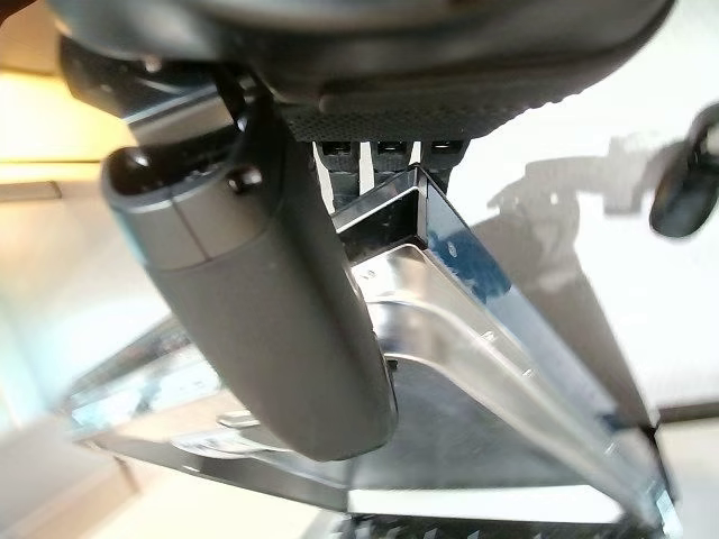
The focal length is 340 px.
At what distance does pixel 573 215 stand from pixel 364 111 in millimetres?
580

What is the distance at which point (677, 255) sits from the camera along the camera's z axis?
503 millimetres

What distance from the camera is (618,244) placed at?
1.724ft

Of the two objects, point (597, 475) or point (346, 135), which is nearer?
point (346, 135)

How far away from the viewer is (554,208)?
0.541 metres

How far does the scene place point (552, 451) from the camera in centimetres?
18.1

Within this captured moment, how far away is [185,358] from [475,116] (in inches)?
9.22

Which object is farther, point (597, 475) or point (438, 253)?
point (597, 475)

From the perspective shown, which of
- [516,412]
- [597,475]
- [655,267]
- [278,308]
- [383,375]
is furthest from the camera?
[655,267]

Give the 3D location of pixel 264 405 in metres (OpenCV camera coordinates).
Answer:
(-0.023, 0.030, 0.082)

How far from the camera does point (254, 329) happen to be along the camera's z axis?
0.066 meters

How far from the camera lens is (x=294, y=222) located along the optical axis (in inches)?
2.37

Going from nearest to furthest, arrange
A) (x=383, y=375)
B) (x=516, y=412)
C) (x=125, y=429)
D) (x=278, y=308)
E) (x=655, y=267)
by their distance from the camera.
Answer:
(x=278, y=308)
(x=383, y=375)
(x=516, y=412)
(x=125, y=429)
(x=655, y=267)

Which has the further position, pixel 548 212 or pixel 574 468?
pixel 548 212

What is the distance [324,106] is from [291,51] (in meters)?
0.016

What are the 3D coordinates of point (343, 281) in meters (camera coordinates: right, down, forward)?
(-0.004, 0.000, 0.075)

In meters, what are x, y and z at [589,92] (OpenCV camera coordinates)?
(0.307, -0.252, 0.456)

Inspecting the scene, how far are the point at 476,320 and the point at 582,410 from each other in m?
0.116

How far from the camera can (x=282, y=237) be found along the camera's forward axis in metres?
0.058

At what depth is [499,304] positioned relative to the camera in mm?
143

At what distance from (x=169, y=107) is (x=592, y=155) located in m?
0.591

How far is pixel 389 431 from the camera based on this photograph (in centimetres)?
10.8

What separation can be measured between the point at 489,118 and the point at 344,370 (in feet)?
0.205
